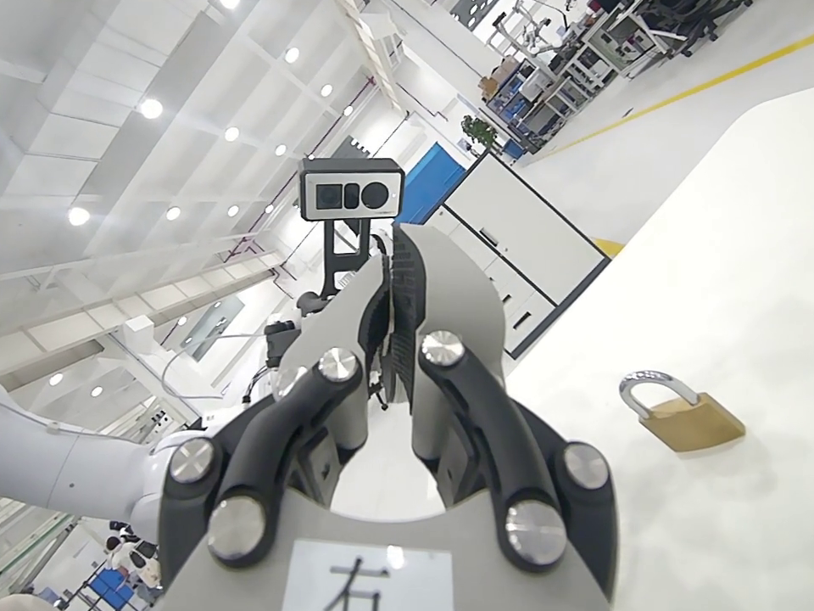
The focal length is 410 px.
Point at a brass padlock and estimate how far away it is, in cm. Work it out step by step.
Position in the image: (686, 414)
Edge pixels: (630, 373), (719, 446)
Span in pixels = √((719 - 630)² + (446 - 373)²) = 115 px
True span ≈ 6.5 cm
Depth = focal length · true span / span in pixels = 410 · 6.5 / 115 = 23.2 cm
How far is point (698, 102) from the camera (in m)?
2.672
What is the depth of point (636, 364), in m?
0.333
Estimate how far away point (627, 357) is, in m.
0.349
